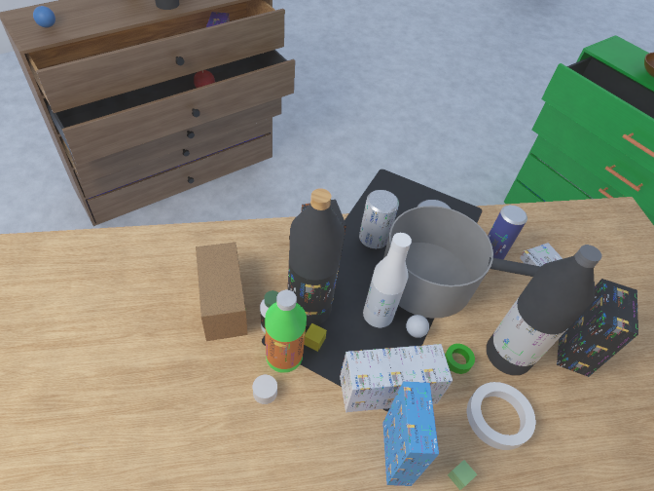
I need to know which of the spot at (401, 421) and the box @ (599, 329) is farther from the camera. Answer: box @ (599, 329)
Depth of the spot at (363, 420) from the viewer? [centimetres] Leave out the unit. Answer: 84.5
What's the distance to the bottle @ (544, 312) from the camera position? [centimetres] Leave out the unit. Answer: 77.2
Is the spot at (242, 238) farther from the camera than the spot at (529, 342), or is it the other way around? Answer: spot at (242, 238)
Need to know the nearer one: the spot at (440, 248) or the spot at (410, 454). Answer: spot at (410, 454)
